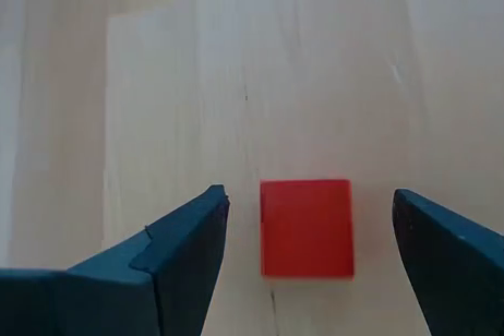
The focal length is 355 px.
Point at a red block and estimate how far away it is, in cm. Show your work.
Location: (308, 228)
Endpoints: (307, 180), (307, 278)
Span in pixels = 278 − 180 = 98 px
Real span ≈ 3.2 cm
Depth = focal length × real span ÷ span in pixels = 355 × 3.2 ÷ 98 = 11.6 cm
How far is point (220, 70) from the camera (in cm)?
16.1
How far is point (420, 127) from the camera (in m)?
0.139
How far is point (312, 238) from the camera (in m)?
0.116
